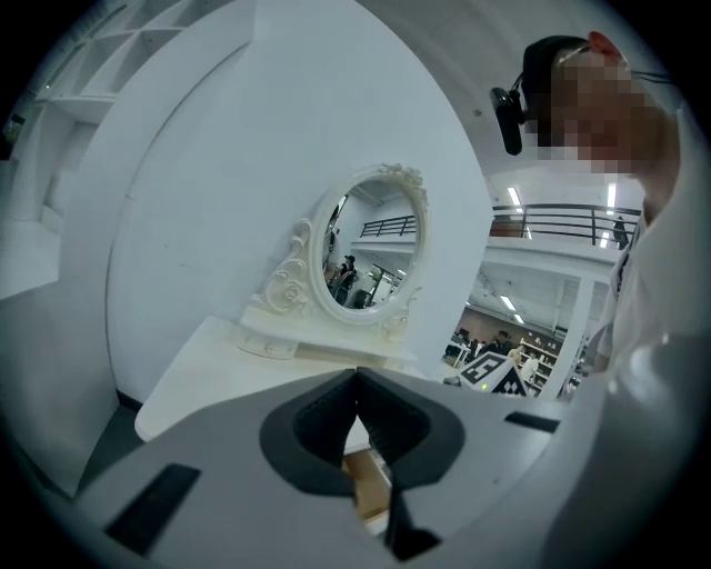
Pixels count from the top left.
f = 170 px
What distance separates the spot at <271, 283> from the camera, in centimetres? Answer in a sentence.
The camera is separated from the spot at <271, 283> by 50.5 centimeters.
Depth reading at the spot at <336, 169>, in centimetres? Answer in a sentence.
Along the camera's viewing axis, the spot at <336, 169> is 53.6 centimeters out.
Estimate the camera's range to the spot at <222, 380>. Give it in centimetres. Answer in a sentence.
The photo places the spot at <222, 380> at a depth of 27.6 centimeters.
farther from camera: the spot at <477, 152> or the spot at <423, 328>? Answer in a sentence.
Checking the spot at <477, 152> against the spot at <423, 328>, the farther from the camera turns out to be the spot at <477, 152>.
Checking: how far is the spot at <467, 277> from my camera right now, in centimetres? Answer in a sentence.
Relative to the camera, the spot at <467, 277> sits at a depth of 101.6 centimeters.
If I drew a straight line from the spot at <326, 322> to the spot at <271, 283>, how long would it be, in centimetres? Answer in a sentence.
In the real scene, the spot at <326, 322> and the spot at <271, 283> are separated by 24.5 centimeters, point to point.
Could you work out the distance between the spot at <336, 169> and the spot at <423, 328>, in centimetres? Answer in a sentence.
The spot at <336, 169> and the spot at <423, 328> are 88.5 centimeters apart.
